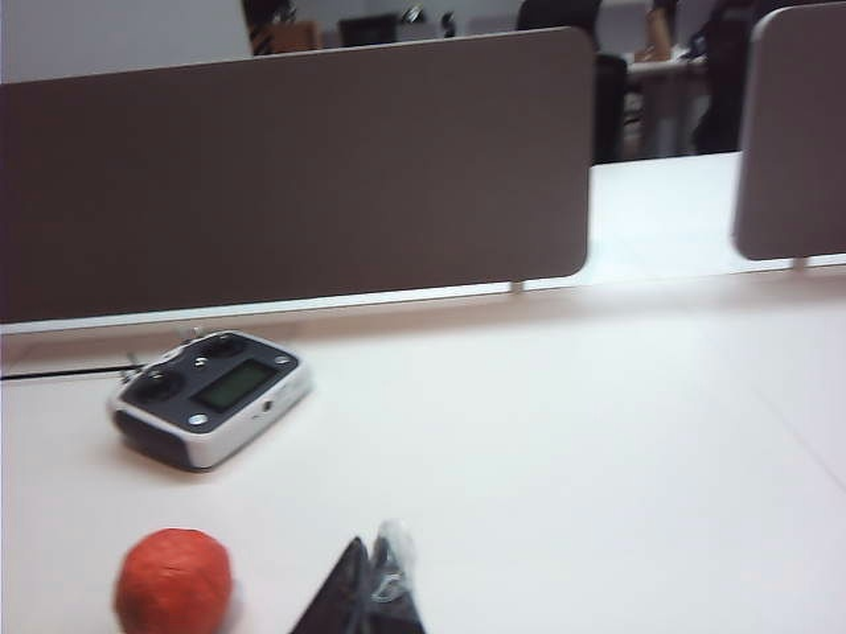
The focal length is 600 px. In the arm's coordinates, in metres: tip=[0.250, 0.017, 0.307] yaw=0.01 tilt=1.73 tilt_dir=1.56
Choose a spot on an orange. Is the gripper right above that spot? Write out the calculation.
Orange: pixel (175, 581)
Where the gripper would land: below the picture
Gap right in the picture ≈ -0.181 m
Gap up in the picture ≈ 0.213 m
Picture right, in the arm's axes = (cos(yaw), sin(yaw)) = (cos(0.01), sin(0.01)) = (1.000, 0.010)
Picture up, in the arm's axes = (-sin(yaw), cos(yaw)) = (-0.010, 1.000)
Move = gap right × picture right + gap up × picture up = -0.181 × (1.000, 0.010) + 0.213 × (-0.010, 1.000) = (-0.183, 0.211) m
Goal = tip + move = (0.250, 0.017) + (-0.183, 0.211) = (0.067, 0.228) m
Length of the move = √((-0.183)² + 0.211²) = 0.279 m
Lined up (within 0.02 m)? 0.279 ≥ 0.02, so no
